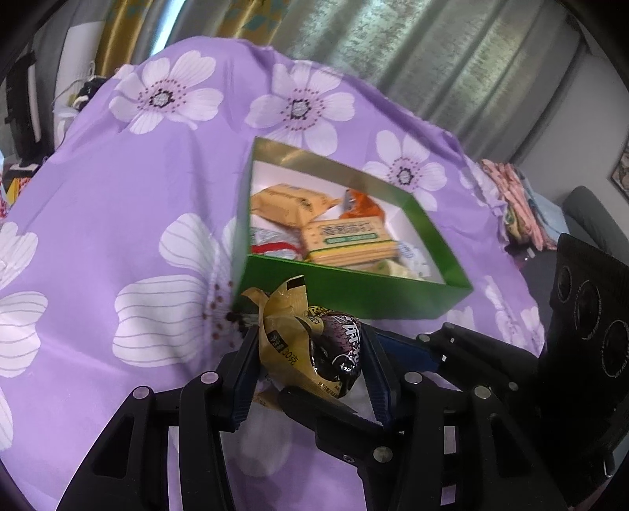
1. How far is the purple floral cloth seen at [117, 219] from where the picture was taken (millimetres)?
174
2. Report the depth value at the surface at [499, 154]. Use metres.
0.977
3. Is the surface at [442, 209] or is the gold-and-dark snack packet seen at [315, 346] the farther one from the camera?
surface at [442, 209]
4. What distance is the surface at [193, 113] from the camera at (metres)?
0.364
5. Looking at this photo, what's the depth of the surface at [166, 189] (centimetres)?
22.3
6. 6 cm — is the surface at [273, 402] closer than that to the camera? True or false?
false
